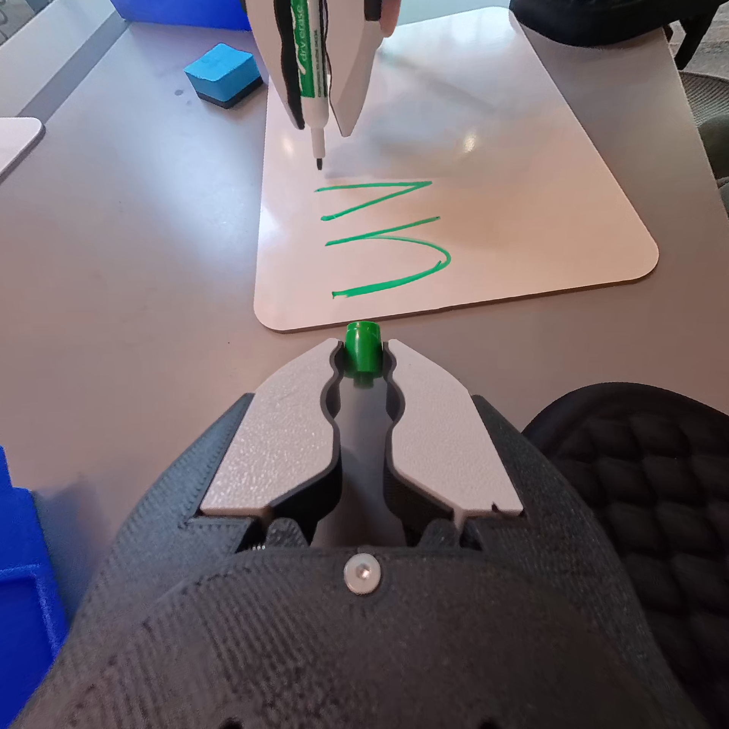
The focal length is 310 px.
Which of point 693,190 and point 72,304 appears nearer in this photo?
point 693,190

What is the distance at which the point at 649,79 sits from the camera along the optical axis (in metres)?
0.225

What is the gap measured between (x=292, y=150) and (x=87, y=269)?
17.5 centimetres

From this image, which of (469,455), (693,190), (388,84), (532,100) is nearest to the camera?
(469,455)

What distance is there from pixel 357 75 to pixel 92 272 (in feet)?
0.715

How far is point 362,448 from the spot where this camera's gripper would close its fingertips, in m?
0.050

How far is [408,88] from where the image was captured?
0.842ft

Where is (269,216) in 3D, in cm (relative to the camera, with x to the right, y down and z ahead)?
(-6.7, -10.5, 21.7)

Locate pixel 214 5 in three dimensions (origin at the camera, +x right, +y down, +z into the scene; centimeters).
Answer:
(-16.1, -38.6, 32.9)

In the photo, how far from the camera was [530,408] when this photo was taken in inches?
5.72

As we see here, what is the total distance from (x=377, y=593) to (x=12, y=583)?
0.480 feet

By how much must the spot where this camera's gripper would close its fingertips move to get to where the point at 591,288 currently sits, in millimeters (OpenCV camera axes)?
(123, -32, 22)

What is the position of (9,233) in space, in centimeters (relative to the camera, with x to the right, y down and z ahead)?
(-28.5, -10.5, 24.6)

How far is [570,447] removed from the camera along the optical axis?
12.2 centimetres

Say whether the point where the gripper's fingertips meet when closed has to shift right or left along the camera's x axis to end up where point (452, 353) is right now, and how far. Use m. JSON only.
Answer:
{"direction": "right", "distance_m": 0.046}

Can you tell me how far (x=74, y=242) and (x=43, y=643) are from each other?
0.252 m

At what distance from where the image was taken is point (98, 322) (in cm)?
19.8

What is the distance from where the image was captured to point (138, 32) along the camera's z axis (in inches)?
14.67

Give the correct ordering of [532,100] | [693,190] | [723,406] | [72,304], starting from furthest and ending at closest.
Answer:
[532,100] > [72,304] > [693,190] > [723,406]

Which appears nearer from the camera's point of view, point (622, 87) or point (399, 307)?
point (399, 307)

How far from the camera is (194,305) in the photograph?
195 mm

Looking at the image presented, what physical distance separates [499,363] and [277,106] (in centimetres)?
29.3

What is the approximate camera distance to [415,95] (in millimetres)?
252

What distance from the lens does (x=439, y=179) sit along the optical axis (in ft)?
0.692

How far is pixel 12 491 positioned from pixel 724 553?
10.93 inches

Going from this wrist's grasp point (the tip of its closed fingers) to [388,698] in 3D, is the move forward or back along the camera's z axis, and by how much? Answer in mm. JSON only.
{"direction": "back", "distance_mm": 106}

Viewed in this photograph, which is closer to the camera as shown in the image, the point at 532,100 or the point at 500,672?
the point at 500,672
